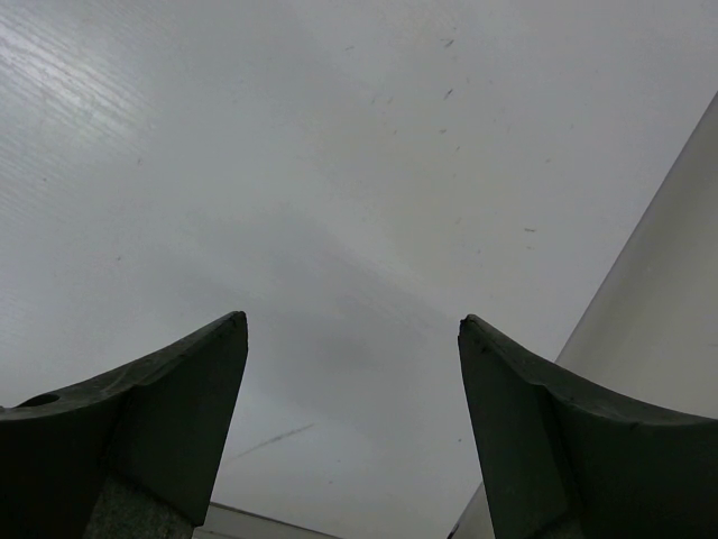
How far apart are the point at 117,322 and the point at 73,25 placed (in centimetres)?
17.8

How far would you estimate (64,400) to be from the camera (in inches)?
3.02

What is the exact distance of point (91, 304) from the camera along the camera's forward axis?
0.28 metres

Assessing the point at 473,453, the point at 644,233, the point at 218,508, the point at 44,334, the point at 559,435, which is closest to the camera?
the point at 559,435

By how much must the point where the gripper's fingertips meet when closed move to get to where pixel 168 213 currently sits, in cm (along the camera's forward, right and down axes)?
(13.6, -12.4, -5.3)

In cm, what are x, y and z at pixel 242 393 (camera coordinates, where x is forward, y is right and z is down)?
(33.1, -9.5, 9.6)

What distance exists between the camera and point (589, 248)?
446 mm

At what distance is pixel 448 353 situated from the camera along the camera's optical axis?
15.77 inches

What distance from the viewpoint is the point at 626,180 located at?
0.45 metres

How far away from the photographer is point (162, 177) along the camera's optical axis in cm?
27.9

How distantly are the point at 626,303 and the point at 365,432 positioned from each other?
12.94 inches

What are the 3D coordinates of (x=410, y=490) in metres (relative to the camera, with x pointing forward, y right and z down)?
(0.418, 0.039, 0.213)

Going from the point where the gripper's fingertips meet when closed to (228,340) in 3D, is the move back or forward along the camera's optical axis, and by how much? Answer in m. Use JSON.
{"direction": "back", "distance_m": 0.018}

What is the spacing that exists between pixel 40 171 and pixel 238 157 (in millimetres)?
113

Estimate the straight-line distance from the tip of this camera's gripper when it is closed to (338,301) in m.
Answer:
0.20

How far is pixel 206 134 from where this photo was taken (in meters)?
0.28

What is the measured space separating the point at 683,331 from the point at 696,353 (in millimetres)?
25

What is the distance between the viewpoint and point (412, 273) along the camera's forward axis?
368 millimetres

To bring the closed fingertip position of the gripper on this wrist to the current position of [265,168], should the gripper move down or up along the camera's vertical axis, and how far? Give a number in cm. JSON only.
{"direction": "up", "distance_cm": 8.6}

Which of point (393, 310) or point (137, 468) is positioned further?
point (393, 310)

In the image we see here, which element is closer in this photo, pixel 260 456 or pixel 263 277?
pixel 263 277

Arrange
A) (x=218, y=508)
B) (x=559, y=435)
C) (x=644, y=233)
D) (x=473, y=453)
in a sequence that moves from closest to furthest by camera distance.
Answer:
(x=559, y=435)
(x=218, y=508)
(x=473, y=453)
(x=644, y=233)

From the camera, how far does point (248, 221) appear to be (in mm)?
306

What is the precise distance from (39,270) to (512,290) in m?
0.37

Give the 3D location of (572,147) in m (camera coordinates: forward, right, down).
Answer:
(0.409, 0.191, -0.111)

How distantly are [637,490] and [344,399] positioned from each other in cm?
32.7

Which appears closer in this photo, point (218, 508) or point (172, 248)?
point (172, 248)
